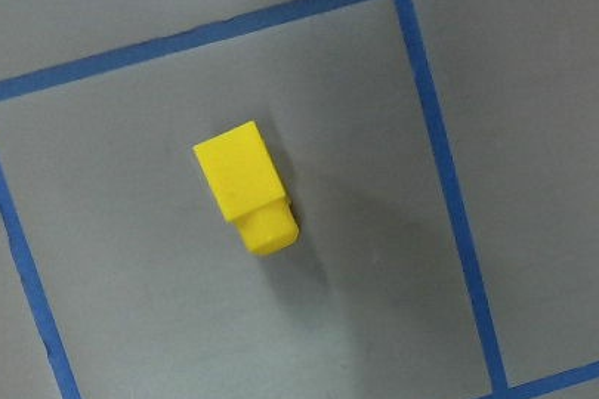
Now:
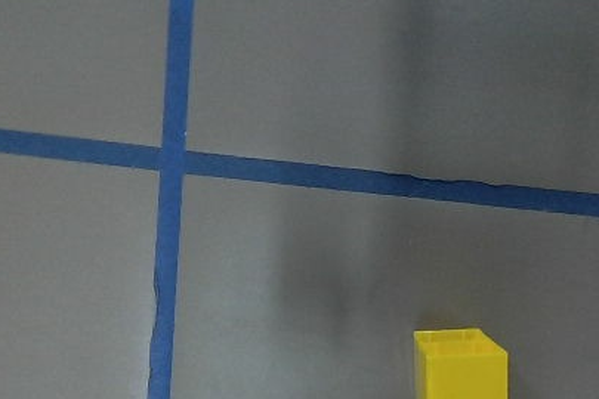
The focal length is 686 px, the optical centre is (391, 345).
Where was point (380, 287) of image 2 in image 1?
[171, 137]
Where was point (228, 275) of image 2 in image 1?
[48, 173]
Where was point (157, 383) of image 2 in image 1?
[29, 282]
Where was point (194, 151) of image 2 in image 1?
out of view
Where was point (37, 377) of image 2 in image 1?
out of view
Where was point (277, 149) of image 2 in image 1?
[45, 58]
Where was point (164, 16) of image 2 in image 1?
out of view
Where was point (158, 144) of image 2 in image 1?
out of view
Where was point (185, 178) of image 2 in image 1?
out of view
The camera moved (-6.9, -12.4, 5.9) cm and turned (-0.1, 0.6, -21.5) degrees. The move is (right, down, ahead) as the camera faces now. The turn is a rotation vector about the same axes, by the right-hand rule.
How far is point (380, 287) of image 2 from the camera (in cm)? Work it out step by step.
Same point in image 1: (171, 137)
Lens distortion: small
Corrected for the turn = (171, 137) rotated by (0.1, -0.6, 21.5) degrees = (255, 67)
Disparity in y = 67 - 287 = -220 px
Pixels from centre = 67 - 345 = -278 px
Depth = (focal length · move down - pixels from centre · move ahead) / disparity = (686 · (-12.4) - (-278) · 5.9) / (-220) = (-8506.4 - (-1640.2)) / (-220) = -6866.2 / (-220) = 31.2 cm
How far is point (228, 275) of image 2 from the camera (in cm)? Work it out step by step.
Same point in image 1: (48, 173)
Lens distortion: small
Corrected for the turn = (48, 173) rotated by (0.1, -0.6, 21.5) degrees = (127, 55)
Disparity in y = 55 - 275 = -220 px
Pixels from centre = 55 - 345 = -290 px
Depth = (focal length · move down - pixels from centre · move ahead) / disparity = (686 · (-12.4) - (-290) · 5.9) / (-220) = (-8506.4 - (-1711)) / (-220) = -6795.4 / (-220) = 30.9 cm
